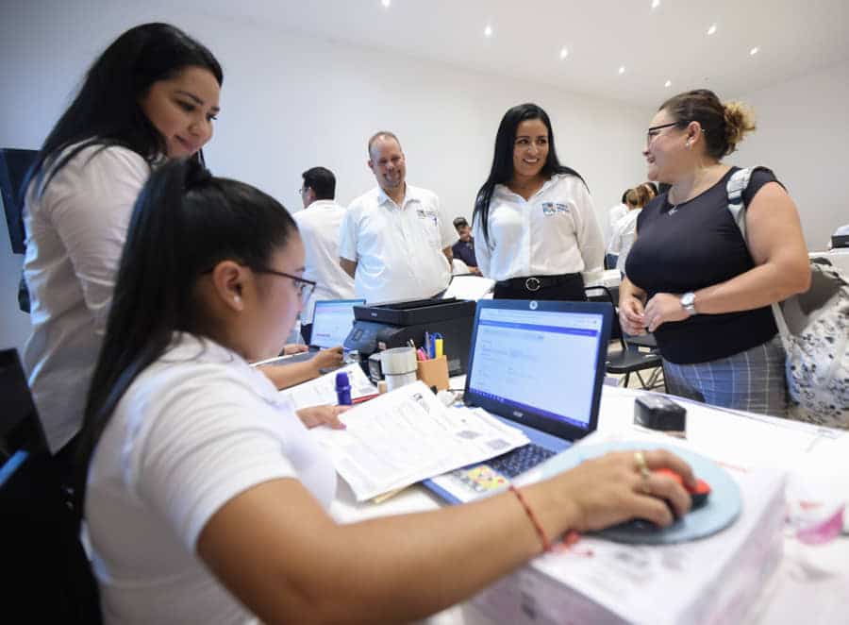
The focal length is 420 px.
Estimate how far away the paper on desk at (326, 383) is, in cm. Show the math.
Edge pixels: (294, 407), (368, 377)
Real size across the view ≈ 25.4 cm
Size in pixels = √((368 − 294)² + (407 − 377)²) = 80 px
Distance from the camera = focal length × real size ÷ size in pixels = 420 × 25.4 ÷ 80 = 133.3 cm
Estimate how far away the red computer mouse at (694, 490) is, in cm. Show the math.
Edge pixels: (662, 468), (700, 507)
Real size across the view ≈ 6.1 cm
Size in pixels = √((700 − 662)² + (507 − 468)²) = 54 px
Distance from the camera = focal length × real size ÷ size in pixels = 420 × 6.1 ÷ 54 = 47.4 cm
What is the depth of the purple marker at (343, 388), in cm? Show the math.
Edge pixels: (341, 371), (345, 406)
Real size across the view ≈ 9.3 cm
Size in pixels = √((345 − 341)² + (406 − 371)²) = 35 px
Distance from the camera = focal length × real size ÷ size in pixels = 420 × 9.3 ÷ 35 = 111.6 cm
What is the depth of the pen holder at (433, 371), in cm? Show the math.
Edge pixels: (436, 358), (436, 392)
Real size across the view ≈ 9.9 cm
Size in pixels = 392 − 358 = 34 px
Distance from the camera = focal length × real size ÷ size in pixels = 420 × 9.9 ÷ 34 = 122.3 cm
